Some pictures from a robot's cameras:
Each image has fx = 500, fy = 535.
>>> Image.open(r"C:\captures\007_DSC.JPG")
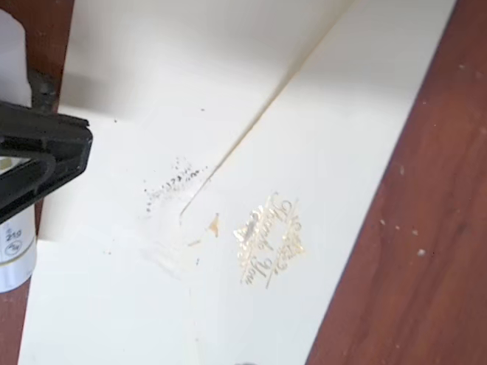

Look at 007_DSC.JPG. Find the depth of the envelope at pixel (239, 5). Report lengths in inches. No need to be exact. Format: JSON {"estimate_in": 6}
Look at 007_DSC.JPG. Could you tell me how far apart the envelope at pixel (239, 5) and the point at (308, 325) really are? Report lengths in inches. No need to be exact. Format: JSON {"estimate_in": 5}
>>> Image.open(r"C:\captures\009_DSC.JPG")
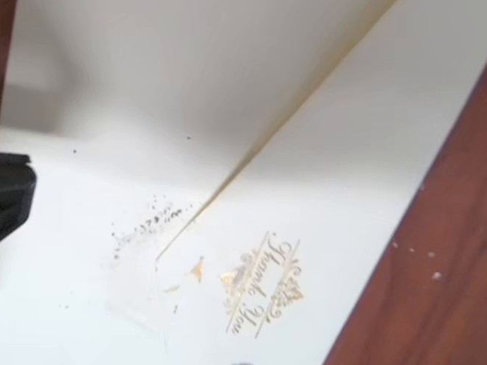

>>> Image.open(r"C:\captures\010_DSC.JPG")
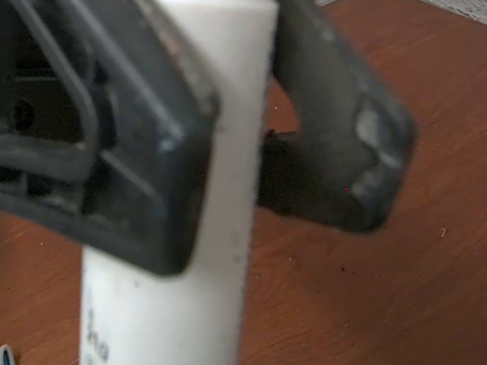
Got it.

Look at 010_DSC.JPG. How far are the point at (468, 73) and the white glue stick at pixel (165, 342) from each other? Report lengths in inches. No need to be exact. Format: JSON {"estimate_in": 26}
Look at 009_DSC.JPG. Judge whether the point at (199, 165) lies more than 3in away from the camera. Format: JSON {"estimate": true}
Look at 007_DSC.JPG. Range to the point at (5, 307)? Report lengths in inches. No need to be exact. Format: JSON {"estimate_in": 8}
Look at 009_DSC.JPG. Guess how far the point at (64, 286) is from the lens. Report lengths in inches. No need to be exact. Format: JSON {"estimate_in": 6}
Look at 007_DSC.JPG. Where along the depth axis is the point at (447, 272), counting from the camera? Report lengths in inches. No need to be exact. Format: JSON {"estimate_in": 8}
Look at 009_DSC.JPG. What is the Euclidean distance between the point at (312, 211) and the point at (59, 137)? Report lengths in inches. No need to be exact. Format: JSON {"estimate_in": 3}
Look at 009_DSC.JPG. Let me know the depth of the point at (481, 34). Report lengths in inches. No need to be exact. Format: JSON {"estimate_in": 5}
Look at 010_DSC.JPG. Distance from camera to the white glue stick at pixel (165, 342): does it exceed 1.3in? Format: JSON {"estimate": true}
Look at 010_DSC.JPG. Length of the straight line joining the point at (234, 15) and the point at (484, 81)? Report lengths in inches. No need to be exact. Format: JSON {"estimate_in": 25}
